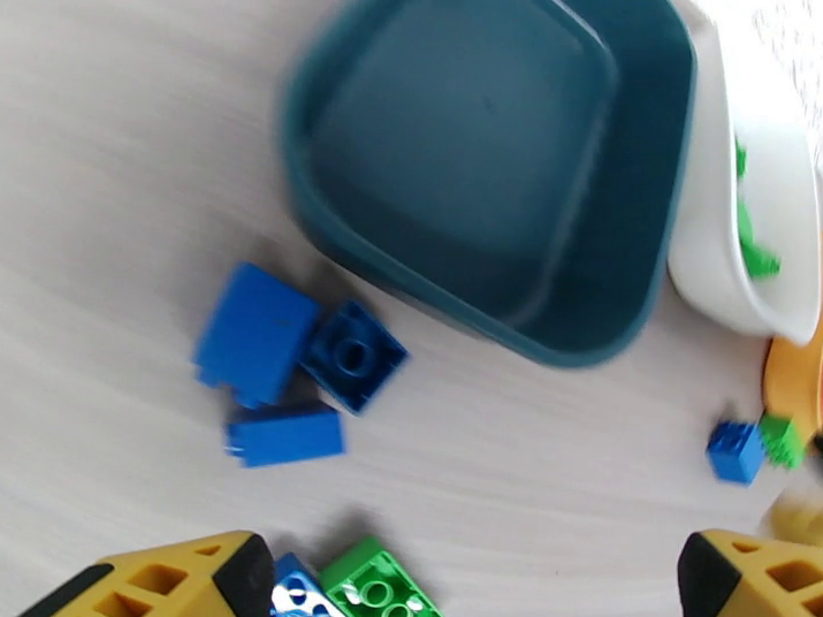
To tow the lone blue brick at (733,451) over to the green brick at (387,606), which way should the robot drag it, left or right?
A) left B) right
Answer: A)
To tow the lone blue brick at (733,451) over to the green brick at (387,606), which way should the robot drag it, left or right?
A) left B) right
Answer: A)
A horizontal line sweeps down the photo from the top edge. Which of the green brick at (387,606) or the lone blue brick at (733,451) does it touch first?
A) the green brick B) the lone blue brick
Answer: B)
